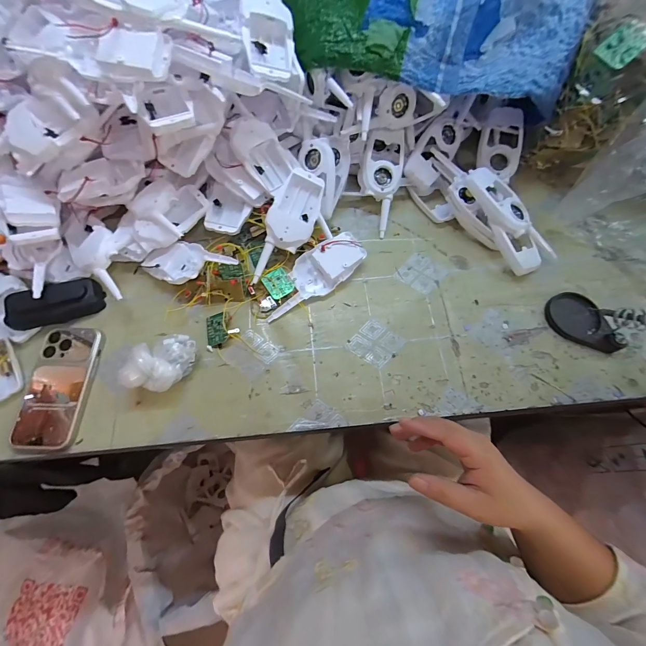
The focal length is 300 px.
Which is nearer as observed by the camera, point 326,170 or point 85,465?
point 326,170

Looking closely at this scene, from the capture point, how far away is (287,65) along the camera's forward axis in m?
0.381

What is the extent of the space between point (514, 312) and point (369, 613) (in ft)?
1.218

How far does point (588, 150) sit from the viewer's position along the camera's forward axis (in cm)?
44.1

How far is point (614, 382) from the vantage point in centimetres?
37.7

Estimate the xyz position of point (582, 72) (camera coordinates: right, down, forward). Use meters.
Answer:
(0.343, -0.330, 0.403)

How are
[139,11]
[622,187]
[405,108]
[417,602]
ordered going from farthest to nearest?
[405,108] → [622,187] → [139,11] → [417,602]

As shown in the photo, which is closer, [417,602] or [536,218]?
[417,602]

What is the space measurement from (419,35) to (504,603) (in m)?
0.567

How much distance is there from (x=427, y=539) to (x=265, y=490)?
0.230 meters

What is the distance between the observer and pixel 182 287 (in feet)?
1.410

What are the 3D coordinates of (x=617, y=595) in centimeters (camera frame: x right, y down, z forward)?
(25.9, 24.0, 26.8)

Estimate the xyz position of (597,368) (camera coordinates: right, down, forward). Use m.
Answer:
(0.344, 0.058, 0.382)

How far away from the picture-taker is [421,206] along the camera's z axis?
477 mm

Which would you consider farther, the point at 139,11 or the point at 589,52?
the point at 589,52

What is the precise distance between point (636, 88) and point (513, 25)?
17.2 centimetres

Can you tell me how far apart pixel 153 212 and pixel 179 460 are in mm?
566

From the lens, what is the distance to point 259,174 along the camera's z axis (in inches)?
16.65

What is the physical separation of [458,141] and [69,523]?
1229 mm

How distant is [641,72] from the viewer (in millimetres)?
380

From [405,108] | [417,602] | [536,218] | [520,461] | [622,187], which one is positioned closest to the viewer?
[417,602]

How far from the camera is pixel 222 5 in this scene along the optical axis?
413mm

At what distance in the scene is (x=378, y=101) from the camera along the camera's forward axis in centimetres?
41.5
